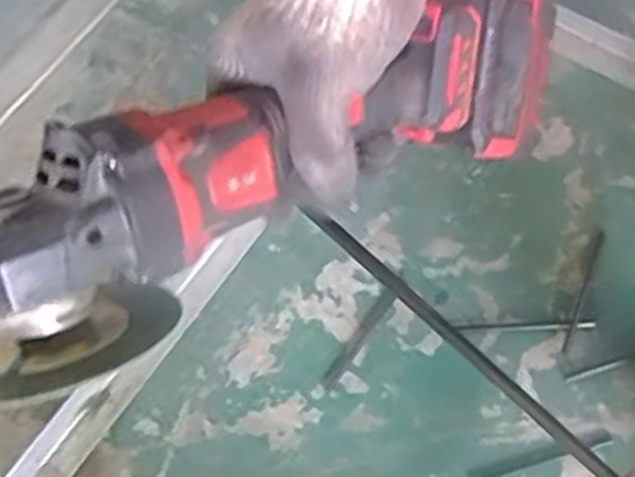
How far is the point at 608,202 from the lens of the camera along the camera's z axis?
1118 mm

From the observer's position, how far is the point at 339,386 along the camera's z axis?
1.125 metres

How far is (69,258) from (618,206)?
0.903 m

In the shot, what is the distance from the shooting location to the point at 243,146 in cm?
41.9

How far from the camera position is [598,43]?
1011 millimetres

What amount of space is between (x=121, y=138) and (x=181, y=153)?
0.027 m

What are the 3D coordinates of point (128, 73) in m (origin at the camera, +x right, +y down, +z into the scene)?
(-0.290, -0.270, 1.481)

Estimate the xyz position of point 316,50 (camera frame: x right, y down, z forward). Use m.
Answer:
(0.002, -0.091, 0.417)

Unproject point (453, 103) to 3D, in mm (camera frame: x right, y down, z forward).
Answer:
(84, -83, 505)

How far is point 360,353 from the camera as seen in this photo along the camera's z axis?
1128 mm

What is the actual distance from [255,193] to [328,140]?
4.5 cm

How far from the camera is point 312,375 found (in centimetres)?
114.9

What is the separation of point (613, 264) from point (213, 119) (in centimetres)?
80.0

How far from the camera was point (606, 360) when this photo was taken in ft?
3.372

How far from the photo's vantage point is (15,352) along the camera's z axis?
1.319 feet

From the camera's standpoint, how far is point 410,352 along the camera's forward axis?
1.112 m
